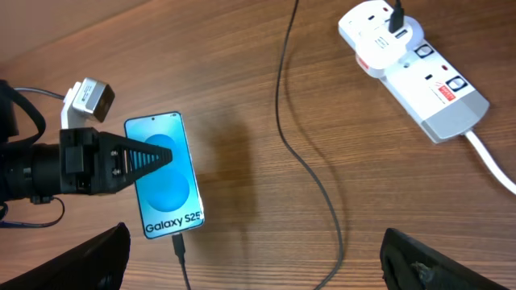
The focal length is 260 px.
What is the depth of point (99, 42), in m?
0.574
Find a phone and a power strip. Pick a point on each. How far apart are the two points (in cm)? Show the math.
Phone: pixel (167, 192), depth ≈ 30.8 cm
Power strip: pixel (398, 59), depth ≈ 29.9 cm
Offset across the image ≈ 31.0 cm
Depth offset = 30.8 − 29.9 = 0.9 cm
Total distance = √(offset across the image² + depth offset²) = √(31.0² + 0.9²) = 31.0 cm
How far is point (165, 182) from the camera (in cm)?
31.0
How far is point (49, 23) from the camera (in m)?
0.590
